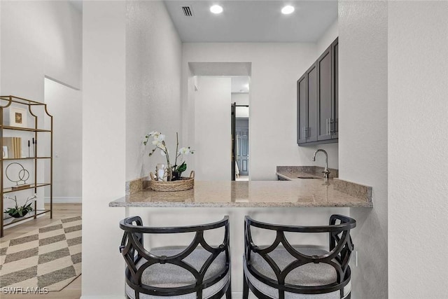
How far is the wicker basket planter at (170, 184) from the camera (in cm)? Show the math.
Opposite edges: (149, 182), (194, 180)
Actual size ≈ 31.6 cm
Apparent size = sqrt((194 - 149)^2 + (182 - 180)^2) = 45 px
Focal length ≈ 260 px
Depth = focal length * actual size / apparent size = 260 * 31.6 / 45 = 182.6 cm
